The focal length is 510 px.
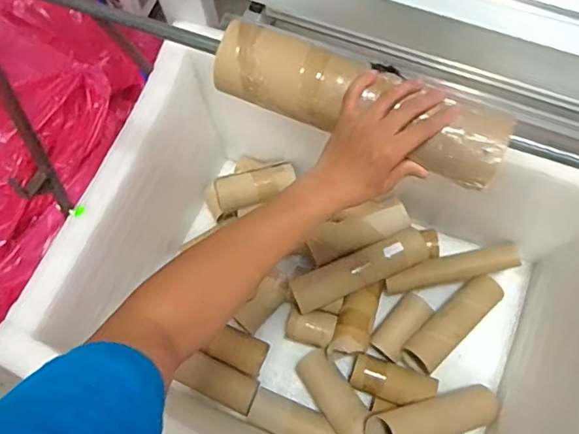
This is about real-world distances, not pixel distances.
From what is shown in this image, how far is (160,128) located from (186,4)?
0.276 meters

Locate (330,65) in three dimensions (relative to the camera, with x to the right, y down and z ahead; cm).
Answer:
(4.1, -15.2, 51.0)

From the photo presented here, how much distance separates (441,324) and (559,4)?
0.671 m

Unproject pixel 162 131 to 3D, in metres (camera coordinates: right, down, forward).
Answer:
(-0.240, -0.162, 0.965)

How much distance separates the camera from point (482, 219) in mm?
1254

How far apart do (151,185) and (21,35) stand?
2.136 feet

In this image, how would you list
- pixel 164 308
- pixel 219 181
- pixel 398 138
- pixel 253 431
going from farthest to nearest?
1. pixel 219 181
2. pixel 253 431
3. pixel 398 138
4. pixel 164 308

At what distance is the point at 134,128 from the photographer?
0.948m

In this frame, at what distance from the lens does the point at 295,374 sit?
1.210m

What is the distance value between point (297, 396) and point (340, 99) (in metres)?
0.865

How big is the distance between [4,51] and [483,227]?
1291 mm

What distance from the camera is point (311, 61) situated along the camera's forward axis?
507 millimetres

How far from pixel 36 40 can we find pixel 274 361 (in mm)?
1028

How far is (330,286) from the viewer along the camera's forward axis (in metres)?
1.153

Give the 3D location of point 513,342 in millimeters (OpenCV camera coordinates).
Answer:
(520, 292, 1186)

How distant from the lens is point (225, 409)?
1.131 meters

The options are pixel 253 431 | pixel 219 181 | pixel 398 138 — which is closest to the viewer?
pixel 398 138

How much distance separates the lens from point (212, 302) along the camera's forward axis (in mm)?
415

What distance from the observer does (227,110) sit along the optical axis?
1345 mm

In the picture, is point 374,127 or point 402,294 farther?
point 402,294

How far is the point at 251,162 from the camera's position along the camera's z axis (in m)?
1.344

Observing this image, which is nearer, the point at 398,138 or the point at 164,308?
the point at 164,308

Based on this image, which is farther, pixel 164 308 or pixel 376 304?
pixel 376 304
